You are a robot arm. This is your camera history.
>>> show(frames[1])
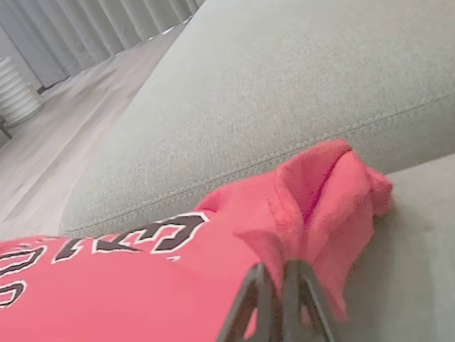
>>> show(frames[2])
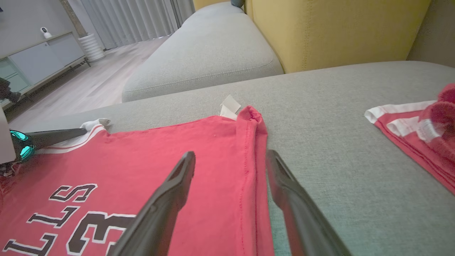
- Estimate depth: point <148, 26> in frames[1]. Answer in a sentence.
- I'd estimate 376.8cm.
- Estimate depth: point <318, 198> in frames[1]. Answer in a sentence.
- It's about 19.4cm away.
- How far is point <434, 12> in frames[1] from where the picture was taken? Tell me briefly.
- About 50.0cm.
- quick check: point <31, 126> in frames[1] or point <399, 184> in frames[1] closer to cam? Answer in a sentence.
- It looks like point <399, 184> in frames[1] is nearer.
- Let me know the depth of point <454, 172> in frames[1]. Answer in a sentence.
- It's about 24.2cm away.
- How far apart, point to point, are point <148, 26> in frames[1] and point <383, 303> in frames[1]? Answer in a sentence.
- I'd say 380.6cm.
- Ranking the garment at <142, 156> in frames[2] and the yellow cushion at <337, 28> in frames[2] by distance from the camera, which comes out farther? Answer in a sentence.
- The more distant is the yellow cushion.
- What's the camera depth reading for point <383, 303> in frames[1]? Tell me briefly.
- Roughly 17.6cm from the viewpoint.
